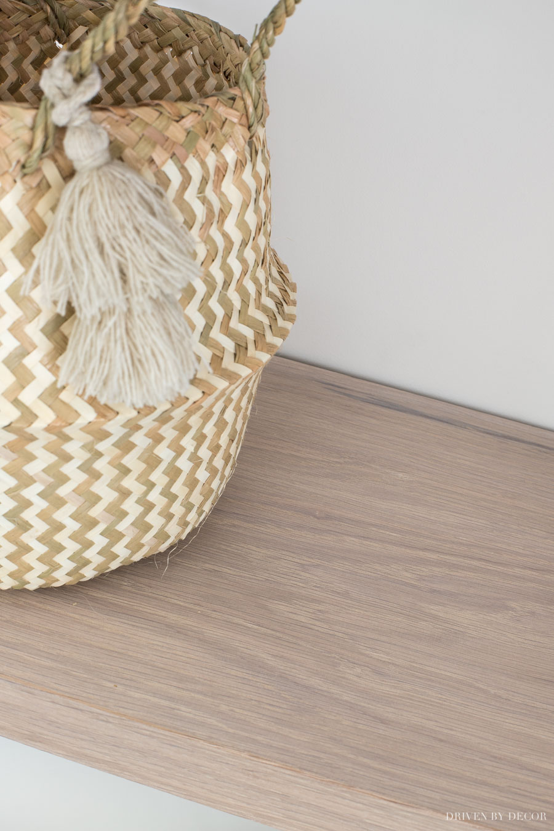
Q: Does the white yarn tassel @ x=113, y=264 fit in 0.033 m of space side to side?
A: No.
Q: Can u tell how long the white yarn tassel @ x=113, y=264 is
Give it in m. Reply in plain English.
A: close to 0.165 m
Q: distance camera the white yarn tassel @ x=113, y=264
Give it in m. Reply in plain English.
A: Maybe 0.504 m.
